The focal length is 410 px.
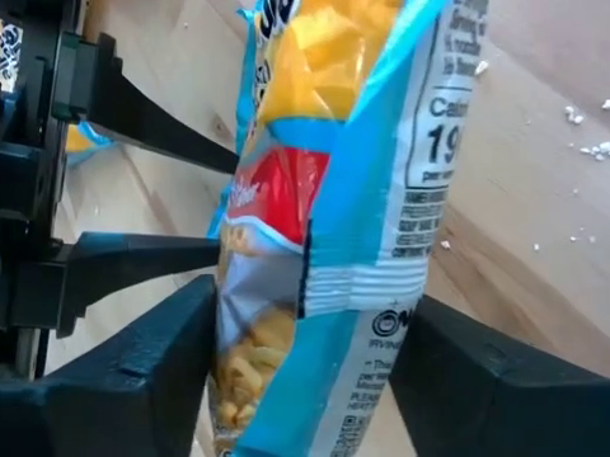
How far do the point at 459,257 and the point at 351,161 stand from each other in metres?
0.077

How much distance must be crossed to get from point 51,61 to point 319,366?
12.0cm

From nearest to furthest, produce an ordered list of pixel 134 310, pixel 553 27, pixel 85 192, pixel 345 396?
pixel 345 396
pixel 553 27
pixel 134 310
pixel 85 192

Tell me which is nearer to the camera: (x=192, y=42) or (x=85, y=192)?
(x=192, y=42)

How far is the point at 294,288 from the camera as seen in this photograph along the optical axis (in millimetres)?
75

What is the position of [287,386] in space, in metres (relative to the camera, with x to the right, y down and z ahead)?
(-0.003, 0.030, 0.077)

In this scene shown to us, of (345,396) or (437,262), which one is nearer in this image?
(345,396)

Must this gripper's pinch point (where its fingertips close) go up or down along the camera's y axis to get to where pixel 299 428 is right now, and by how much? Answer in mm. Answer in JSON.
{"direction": "down", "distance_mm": 20}

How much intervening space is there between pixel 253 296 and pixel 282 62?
0.044 metres

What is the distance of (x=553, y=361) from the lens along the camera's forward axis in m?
0.068

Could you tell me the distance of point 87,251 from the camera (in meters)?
0.137

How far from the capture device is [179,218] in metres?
0.221

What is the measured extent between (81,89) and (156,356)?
0.102 metres

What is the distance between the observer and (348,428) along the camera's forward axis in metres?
0.084

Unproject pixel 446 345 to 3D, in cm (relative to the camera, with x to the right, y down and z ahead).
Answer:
(2.4, 2.0, 7.5)

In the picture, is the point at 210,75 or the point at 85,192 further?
the point at 85,192

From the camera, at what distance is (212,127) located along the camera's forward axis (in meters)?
0.201

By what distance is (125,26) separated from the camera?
0.252m

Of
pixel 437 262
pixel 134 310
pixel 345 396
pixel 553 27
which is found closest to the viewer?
pixel 345 396

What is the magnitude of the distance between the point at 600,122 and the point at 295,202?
0.085 metres

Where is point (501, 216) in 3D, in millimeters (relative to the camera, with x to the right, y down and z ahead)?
(55, -3, 123)

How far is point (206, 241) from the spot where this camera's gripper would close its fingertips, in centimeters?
7.2

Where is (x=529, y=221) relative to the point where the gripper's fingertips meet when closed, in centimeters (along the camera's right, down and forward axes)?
(6.2, -2.0, 0.9)

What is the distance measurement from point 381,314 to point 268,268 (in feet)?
0.072

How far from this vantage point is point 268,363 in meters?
0.079

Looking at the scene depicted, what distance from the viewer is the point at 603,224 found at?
109 millimetres

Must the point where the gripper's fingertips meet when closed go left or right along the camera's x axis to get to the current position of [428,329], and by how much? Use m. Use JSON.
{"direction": "right", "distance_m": 0.024}
